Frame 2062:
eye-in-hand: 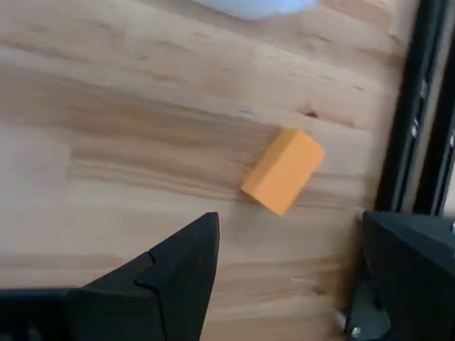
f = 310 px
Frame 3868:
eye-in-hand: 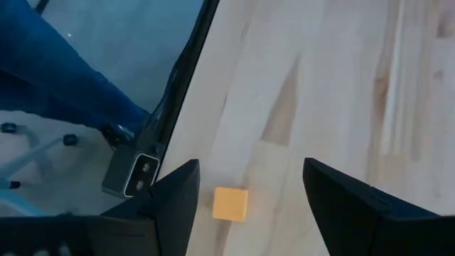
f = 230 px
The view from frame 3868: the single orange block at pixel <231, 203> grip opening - 0.032m.
